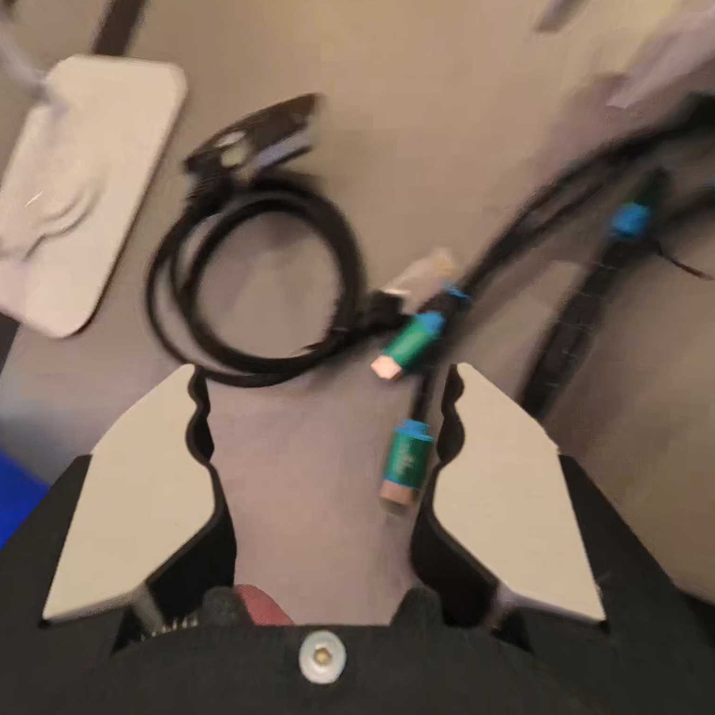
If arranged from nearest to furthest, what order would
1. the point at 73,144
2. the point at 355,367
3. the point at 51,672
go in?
1. the point at 51,672
2. the point at 355,367
3. the point at 73,144

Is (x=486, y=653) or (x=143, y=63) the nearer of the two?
(x=486, y=653)

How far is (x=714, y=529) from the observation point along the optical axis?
0.164 metres

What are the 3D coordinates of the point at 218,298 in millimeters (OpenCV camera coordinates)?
(-95, -38, 252)

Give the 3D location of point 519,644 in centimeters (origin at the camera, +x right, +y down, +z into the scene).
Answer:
(2.4, 4.3, 5.4)

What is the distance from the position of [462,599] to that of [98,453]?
0.268 feet

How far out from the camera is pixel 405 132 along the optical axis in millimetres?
243

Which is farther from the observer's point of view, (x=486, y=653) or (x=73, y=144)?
(x=73, y=144)

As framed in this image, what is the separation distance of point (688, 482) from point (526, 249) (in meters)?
0.128

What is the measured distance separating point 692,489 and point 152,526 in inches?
8.24

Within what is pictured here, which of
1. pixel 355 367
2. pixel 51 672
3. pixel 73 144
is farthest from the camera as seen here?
pixel 73 144

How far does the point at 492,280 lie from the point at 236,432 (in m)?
0.170

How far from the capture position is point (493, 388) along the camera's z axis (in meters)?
0.112

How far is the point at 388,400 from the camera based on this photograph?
20.9cm

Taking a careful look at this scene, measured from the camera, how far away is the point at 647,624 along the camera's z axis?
5.6 centimetres

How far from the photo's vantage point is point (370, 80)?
258mm

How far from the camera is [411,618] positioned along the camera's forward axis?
0.175ft

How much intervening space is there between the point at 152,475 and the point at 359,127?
247mm

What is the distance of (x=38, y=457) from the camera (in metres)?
0.261

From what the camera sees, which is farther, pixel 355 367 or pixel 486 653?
pixel 355 367

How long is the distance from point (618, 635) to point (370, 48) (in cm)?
31.4

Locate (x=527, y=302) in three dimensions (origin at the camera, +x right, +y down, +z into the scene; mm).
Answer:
(84, -26, 204)

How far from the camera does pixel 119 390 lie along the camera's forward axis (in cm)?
25.6
